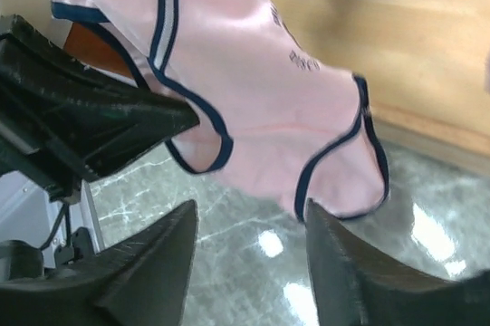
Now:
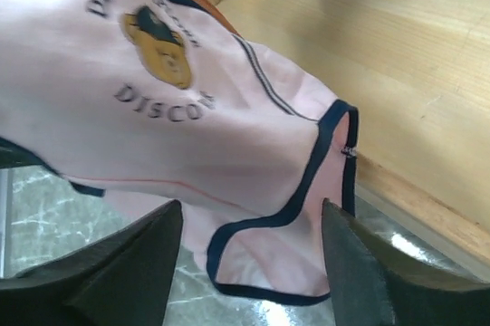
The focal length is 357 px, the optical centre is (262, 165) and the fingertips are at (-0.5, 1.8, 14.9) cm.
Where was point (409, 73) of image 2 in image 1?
[405, 45]
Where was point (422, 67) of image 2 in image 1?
[414, 39]
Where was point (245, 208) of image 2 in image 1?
[331, 131]
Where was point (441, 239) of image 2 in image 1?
[447, 147]
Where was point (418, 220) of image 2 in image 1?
[429, 137]
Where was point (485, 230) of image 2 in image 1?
[478, 134]
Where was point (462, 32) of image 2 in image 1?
[440, 8]
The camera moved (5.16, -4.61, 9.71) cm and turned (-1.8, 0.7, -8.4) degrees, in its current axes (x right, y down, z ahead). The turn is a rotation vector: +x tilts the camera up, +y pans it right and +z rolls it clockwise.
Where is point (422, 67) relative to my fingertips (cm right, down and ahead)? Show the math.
Match in image 1: (414, 39)
Lens distortion: small, but the shift is too small to rely on once the turn is undone
Depth ~ 29.8 cm
Right of the camera ~ 13.5 cm
Down from the camera ~ -8.3 cm
Offset = (right, down, depth) - fingertips = (13.5, -8.3, 29.8) - (-0.5, 1.8, 14.9) = (14.0, -10.1, 14.9) cm
If I closed now, would that point be between the fingertips? no
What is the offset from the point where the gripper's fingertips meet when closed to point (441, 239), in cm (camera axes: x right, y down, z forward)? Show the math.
Match in image 1: (447, 147)
Lens distortion: small
With the camera's turn undone = (447, 147) rotated by (1.8, -0.7, 8.4) degrees = (443, 163)
Disparity in y = 163 - 239 = -76 px
Pixels from centre = 163 - 165 = -2 px
Depth = (focal length * move down - pixels from centre * move ahead) / disparity = (357 * (-4.61) - (-2) * 9.71) / (-76) = (-1645.77 - (-19.42)) / (-76) = -1626.35 / (-76) = 21.4 cm
Right of the camera = (x - centre x) * depth / focal length = (441 - 262) * 21.4 / 357 = 10.7 cm
Down from the camera = (y - centre y) * depth / focal length = (239 - 165) * 21.4 / 357 = 4.4 cm
Offset = (right, down, depth) - fingertips = (10.7, 4.4, 21.4) - (-0.5, 1.8, 14.9) = (11.2, 2.6, 6.5) cm
If I closed now, would that point be between the fingertips? no
